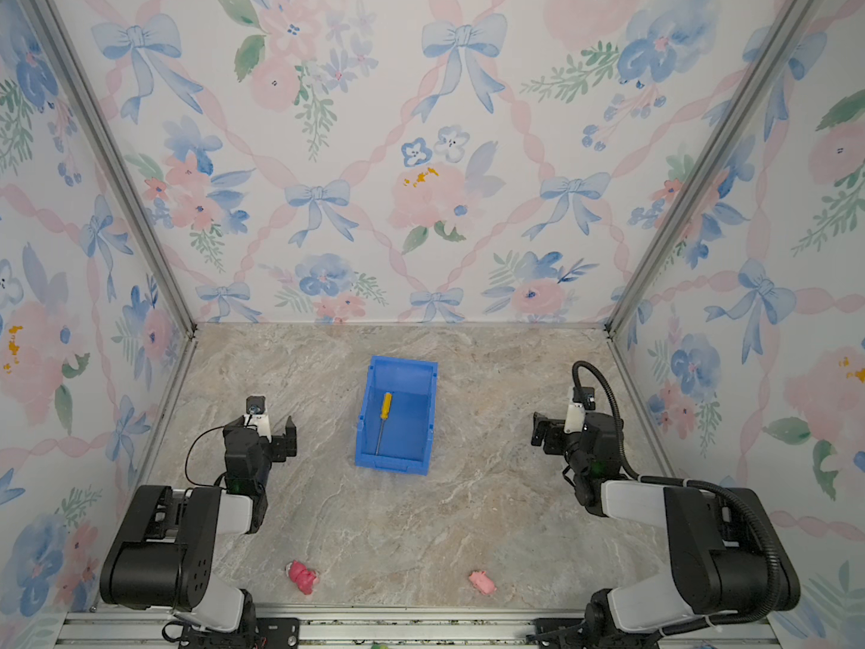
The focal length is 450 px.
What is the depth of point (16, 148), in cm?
66.2
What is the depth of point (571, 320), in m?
1.25
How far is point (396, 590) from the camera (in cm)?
81.3
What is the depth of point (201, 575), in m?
0.48
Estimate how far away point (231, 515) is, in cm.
67.1
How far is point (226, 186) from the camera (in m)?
0.96
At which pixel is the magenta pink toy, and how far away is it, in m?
(306, 580), 0.791 m
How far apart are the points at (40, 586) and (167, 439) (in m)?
0.36
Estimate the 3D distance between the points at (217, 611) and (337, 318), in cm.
81.4
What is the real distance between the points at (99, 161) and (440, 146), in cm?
67.1
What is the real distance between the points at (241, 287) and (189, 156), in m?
0.34
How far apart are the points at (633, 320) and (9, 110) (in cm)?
135.7
